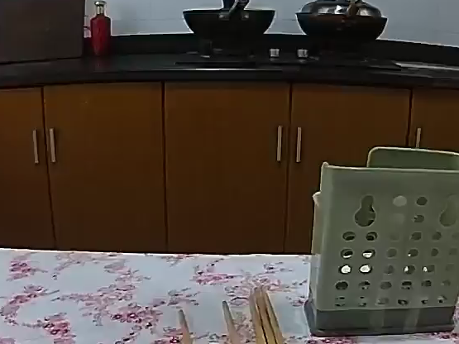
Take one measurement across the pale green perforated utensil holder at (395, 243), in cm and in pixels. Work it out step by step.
Physical size: about 15.7 cm
Opposite edges: (389, 334), (405, 147)
Apparent size = sqrt((405 - 389)^2 + (334 - 147)^2) = 188 px
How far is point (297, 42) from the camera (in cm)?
181.0
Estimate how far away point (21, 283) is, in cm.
46.5
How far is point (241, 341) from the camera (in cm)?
39.4
